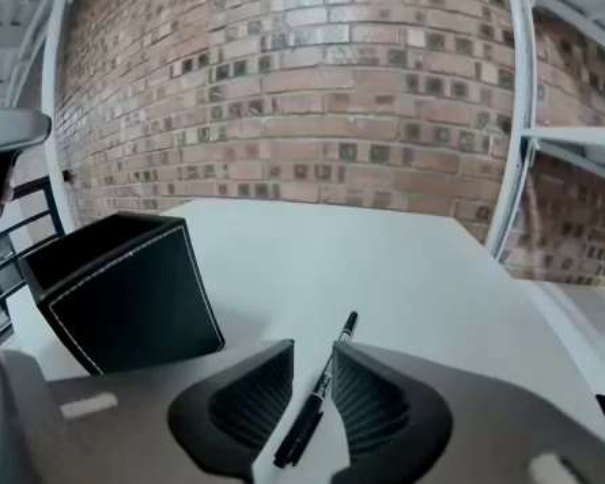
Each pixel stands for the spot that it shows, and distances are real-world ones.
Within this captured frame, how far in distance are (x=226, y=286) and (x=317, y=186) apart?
1.239ft

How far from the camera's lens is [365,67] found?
38.4 cm

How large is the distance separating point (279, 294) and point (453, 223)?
0.447 meters

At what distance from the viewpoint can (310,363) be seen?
0.166 metres

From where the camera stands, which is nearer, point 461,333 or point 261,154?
point 461,333

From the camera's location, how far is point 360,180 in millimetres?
501

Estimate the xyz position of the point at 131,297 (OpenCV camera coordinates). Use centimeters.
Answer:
(-8.5, 2.8, 8.5)

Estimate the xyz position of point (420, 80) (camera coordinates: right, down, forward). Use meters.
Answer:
(0.273, -0.379, 0.359)

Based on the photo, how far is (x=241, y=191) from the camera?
61.5 cm

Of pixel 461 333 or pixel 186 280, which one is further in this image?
pixel 461 333

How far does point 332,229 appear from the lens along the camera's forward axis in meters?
0.410

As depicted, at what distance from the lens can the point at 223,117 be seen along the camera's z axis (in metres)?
0.533

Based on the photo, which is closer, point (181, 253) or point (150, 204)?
point (181, 253)

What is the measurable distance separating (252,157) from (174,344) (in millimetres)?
544

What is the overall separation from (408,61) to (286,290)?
1.837 feet

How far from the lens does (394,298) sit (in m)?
0.230

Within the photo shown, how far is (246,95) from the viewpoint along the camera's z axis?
490 millimetres
